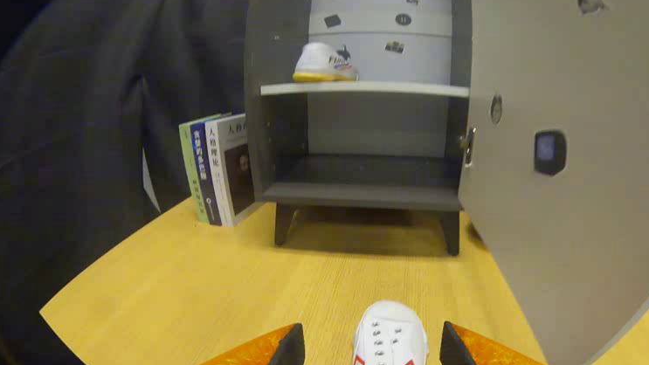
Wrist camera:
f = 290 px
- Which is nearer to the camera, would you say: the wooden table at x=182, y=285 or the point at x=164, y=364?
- The point at x=164, y=364
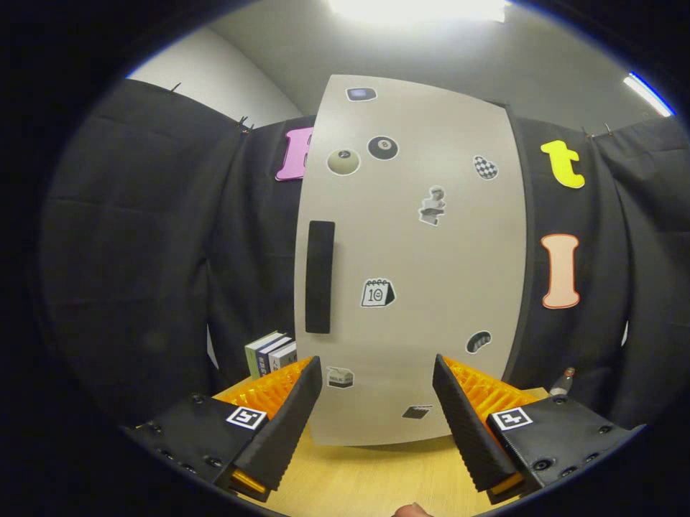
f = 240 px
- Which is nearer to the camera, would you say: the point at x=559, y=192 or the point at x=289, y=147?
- The point at x=559, y=192
